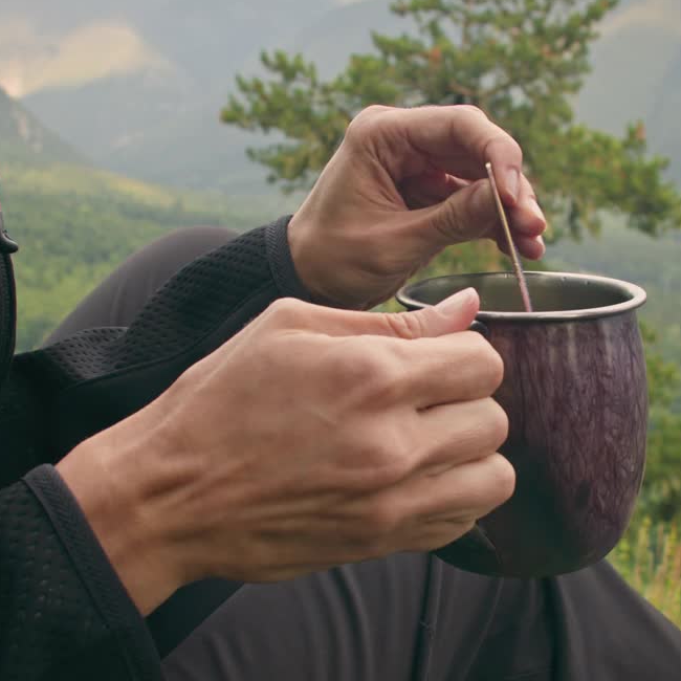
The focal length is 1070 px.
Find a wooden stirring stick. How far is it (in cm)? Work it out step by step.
Pixel: (510, 242)
Edge pixels: (487, 162), (530, 311)
Size in the image = √((530 - 487)² + (311 - 162)²) = 155 px
Physical size ≈ 5.2 cm
Distance from the camera = focal length · physical size / size in the image = 1070 · 5.2 / 155 = 35.9 cm
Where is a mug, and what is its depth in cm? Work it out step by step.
Pixel: (558, 417)
Edge pixels: (555, 272), (558, 573)
Size in the image = √((558 - 555)² + (573 - 272)²) = 301 px
Physical size ≈ 9.0 cm
Distance from the camera = focal length · physical size / size in the image = 1070 · 9.0 / 301 = 32.0 cm
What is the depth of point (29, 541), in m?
0.287
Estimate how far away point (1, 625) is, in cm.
28.3
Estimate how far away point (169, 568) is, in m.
0.297
